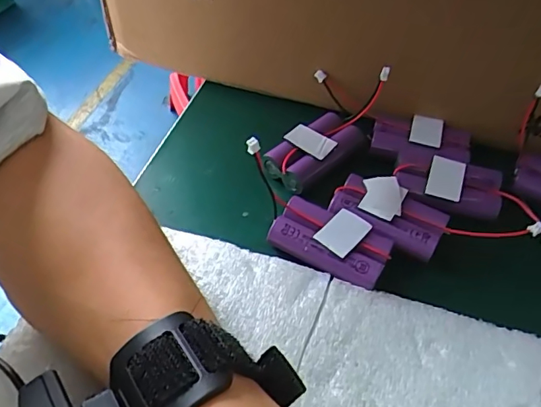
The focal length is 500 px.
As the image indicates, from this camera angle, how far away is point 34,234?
218 millimetres

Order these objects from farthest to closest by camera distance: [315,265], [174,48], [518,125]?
[174,48] → [518,125] → [315,265]

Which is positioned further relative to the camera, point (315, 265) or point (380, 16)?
point (380, 16)

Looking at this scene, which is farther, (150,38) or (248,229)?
(150,38)

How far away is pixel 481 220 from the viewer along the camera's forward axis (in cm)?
30.3

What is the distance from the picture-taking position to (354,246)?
0.907ft

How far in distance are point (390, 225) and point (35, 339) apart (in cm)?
19.6

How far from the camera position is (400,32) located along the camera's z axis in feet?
1.123

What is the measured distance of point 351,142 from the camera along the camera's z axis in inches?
13.43

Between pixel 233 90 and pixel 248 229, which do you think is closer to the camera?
pixel 248 229

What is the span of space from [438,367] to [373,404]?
0.039 m

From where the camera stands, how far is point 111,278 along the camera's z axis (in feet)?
0.657

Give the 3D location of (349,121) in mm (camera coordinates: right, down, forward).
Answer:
(55, -57, 347)

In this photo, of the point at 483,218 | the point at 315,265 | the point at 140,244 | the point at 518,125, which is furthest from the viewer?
the point at 518,125

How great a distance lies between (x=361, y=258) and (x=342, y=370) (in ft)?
0.208

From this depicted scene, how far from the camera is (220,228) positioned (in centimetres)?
29.9

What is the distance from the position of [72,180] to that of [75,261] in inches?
1.67

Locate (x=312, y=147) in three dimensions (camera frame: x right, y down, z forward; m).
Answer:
(0.027, -0.037, 0.327)

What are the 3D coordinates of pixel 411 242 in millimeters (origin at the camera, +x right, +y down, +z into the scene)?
(80, 22, 283)

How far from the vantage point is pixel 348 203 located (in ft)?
0.974

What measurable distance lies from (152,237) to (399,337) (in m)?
0.131

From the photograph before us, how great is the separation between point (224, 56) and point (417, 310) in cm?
22.1

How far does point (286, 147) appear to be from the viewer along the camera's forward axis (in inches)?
12.86
